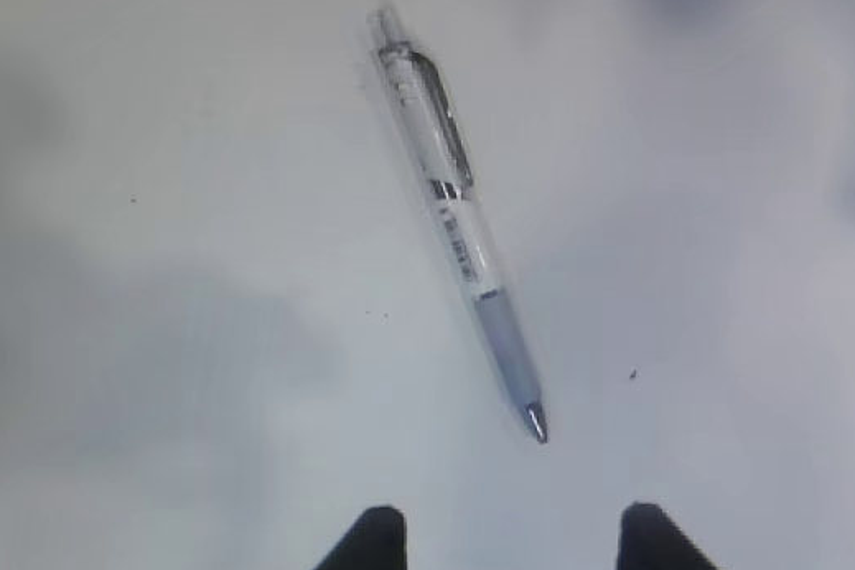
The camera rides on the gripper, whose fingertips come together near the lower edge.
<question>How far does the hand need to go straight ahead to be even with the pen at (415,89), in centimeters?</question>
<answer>That'd be 16.7 centimeters.</answer>
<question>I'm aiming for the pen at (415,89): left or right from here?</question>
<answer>It's left for the pen at (415,89).</answer>
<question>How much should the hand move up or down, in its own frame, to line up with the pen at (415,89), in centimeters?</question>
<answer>It's 5.7 centimeters up.</answer>
